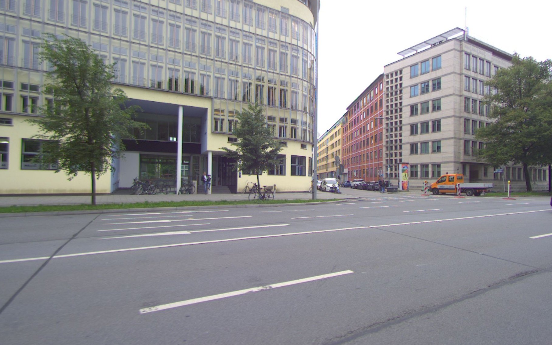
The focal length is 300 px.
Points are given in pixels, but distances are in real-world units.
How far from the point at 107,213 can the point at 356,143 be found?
213 ft

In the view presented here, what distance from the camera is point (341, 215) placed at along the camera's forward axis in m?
10.9

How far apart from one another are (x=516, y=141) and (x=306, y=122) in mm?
25964

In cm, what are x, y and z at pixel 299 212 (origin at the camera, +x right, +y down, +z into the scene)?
(91, 149, 1177)

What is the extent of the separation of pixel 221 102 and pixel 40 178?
13.6 metres

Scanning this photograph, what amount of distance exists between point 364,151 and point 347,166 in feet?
47.0

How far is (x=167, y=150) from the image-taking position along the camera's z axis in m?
28.5

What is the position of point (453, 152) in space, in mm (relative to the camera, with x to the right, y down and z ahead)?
(25389, -2745, 42285)

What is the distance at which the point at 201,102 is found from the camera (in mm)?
25011

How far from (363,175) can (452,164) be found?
23501 millimetres

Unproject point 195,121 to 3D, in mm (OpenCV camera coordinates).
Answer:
(-7962, -4894, 29997)

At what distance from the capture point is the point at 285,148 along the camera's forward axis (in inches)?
1136

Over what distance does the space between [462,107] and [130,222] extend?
1867 inches

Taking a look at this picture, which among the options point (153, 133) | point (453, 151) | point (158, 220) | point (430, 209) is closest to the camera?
point (158, 220)

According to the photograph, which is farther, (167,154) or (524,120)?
(524,120)

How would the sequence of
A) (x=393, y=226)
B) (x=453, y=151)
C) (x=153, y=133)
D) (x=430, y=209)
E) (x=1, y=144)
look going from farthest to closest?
(x=453, y=151)
(x=153, y=133)
(x=1, y=144)
(x=430, y=209)
(x=393, y=226)

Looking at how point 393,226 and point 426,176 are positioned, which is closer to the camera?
point 393,226

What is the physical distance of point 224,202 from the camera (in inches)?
610

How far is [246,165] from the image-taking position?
17.3 meters

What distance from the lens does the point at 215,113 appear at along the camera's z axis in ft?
84.0

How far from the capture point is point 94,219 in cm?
907

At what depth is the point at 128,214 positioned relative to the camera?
10385mm

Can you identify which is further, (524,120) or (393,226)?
(524,120)
